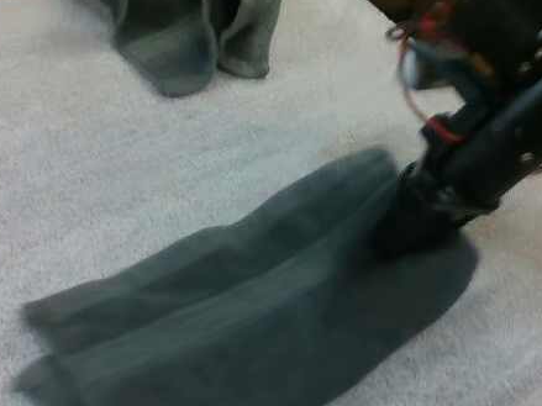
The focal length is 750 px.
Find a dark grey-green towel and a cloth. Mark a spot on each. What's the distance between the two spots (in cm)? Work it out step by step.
Dark grey-green towel: pixel (190, 357), depth ≈ 44.8 cm
Cloth: pixel (193, 14), depth ≈ 60.5 cm
Offset across the image ≈ 25.7 cm
Depth offset = 60.5 - 44.8 = 15.7 cm
Total distance = √(offset across the image² + depth offset²) = √(25.7² + 15.7²) = 30.1 cm
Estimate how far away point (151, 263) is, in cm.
48.2
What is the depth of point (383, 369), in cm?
49.5
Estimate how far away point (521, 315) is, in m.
0.57
